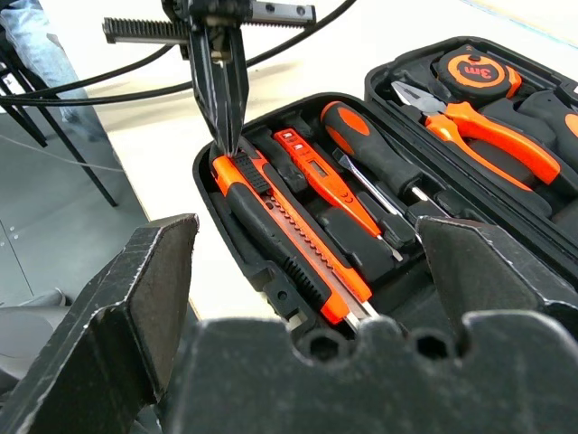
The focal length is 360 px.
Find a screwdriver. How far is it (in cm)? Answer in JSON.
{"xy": [326, 181], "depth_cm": 23.3}
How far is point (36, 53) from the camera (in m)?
0.944
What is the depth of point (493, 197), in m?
0.217
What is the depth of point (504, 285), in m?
0.065
